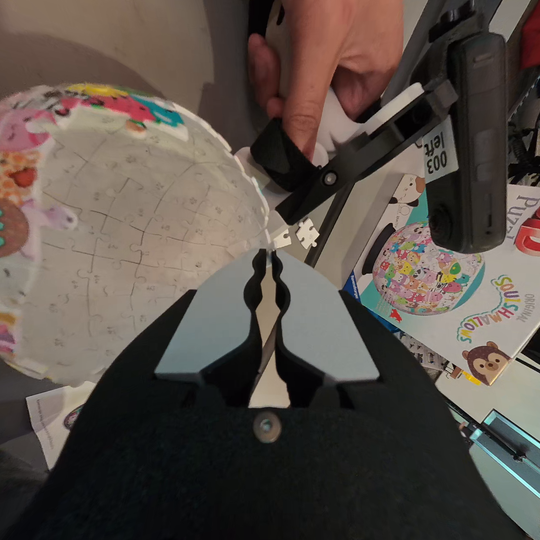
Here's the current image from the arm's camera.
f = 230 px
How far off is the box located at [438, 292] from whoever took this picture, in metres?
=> From where the picture was taken, the box located at [438, 292] is about 0.266 metres away.
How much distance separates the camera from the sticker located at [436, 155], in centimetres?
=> The depth of the sticker located at [436, 155] is 14.3 centimetres.
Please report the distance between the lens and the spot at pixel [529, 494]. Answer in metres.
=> In this image, the depth of the spot at pixel [529, 494] is roughly 2.739 metres.
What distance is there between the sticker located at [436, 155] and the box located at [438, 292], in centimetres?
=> The estimated distance from the box located at [438, 292] to the sticker located at [436, 155] is 18.3 centimetres.
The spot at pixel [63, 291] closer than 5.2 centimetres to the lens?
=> No
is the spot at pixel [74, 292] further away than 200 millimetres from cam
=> No
